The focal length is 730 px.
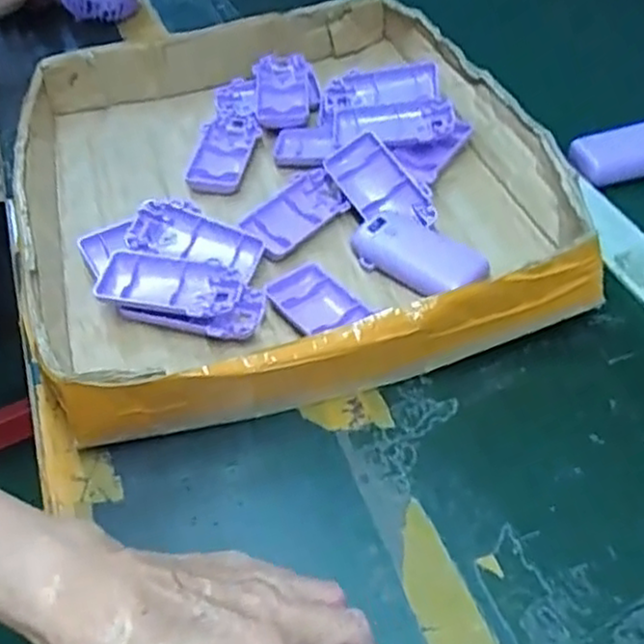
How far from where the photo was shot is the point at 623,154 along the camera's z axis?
0.599 metres

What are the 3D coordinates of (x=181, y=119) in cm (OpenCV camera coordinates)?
(-13.7, -19.6, 69.3)

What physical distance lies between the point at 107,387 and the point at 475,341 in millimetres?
221

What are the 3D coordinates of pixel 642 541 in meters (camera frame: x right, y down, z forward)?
(0.164, 0.114, 0.392)

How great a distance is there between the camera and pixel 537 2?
4.170 ft

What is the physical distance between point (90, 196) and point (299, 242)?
191 millimetres

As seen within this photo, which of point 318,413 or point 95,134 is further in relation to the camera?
point 95,134

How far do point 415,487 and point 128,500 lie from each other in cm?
16.2

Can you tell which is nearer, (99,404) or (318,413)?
(99,404)

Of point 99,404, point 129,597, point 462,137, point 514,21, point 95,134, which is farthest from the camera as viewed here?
point 514,21

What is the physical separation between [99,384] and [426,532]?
0.192 metres

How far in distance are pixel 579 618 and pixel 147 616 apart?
21.5 cm

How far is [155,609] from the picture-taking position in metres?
0.270

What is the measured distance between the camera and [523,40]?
1.347m

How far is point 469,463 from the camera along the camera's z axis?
421 millimetres

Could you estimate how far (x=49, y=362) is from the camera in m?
0.399

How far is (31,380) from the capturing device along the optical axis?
0.464 m

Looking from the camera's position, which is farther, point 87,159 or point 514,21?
point 514,21

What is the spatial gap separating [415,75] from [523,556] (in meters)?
0.431

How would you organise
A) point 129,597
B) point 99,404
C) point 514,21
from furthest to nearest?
point 514,21
point 99,404
point 129,597

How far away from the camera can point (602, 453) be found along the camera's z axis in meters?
0.427

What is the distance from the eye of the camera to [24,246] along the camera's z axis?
0.484m

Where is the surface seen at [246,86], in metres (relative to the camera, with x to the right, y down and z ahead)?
(-0.073, -0.221, 0.678)
